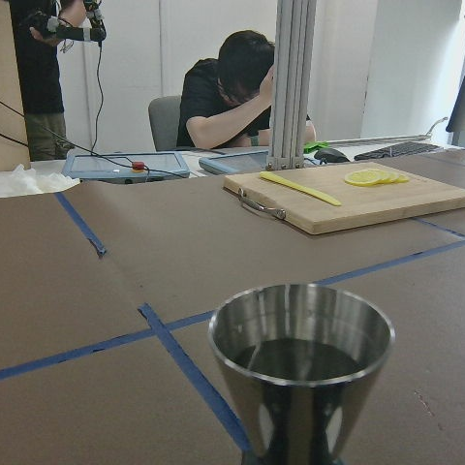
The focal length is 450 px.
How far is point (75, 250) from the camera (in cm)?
47.2
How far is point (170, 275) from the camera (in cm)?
42.9
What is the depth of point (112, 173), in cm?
105.0
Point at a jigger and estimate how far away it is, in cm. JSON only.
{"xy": [301, 349], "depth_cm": 20.9}
